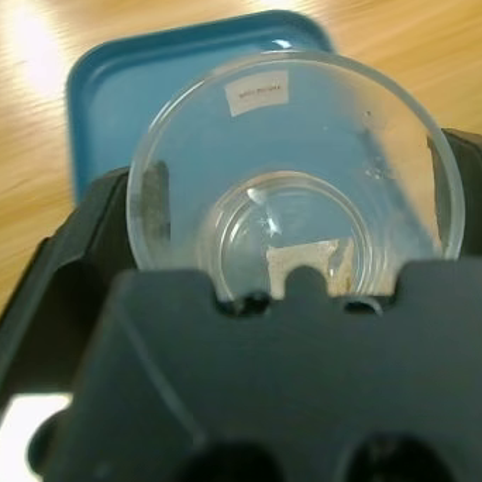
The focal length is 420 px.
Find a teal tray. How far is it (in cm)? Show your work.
Position in the image: (121, 88)
Edges: (67, 134), (278, 10)
Span in pixels = sqrt((278 - 67)^2 + (134 - 10)^2) = 245 px
True span: about 15.6 cm
Distance from the camera = focal length * true span / span in pixels = 420 * 15.6 / 245 = 26.7 cm
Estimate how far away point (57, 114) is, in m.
0.261
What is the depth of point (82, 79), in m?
0.265
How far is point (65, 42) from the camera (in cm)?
28.4
